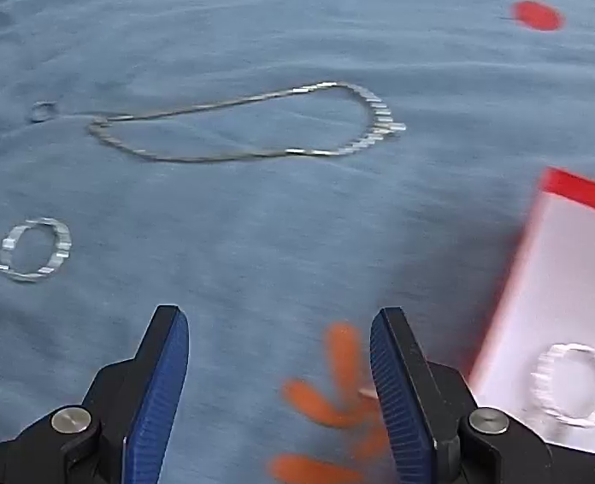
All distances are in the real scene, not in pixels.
Find the distance between point x=576, y=233 and point x=582, y=410. ~89mm
Find which of point x=67, y=298 and point x=399, y=380 lies farther from the camera. Point x=67, y=298
depth from camera for point x=576, y=233 ~241mm
distance camera point x=14, y=17 ~399mm
I'd like the distance from the camera to point x=439, y=297. ~236mm
Tell which is farther away: point x=54, y=125 or point x=582, y=410. Point x=54, y=125
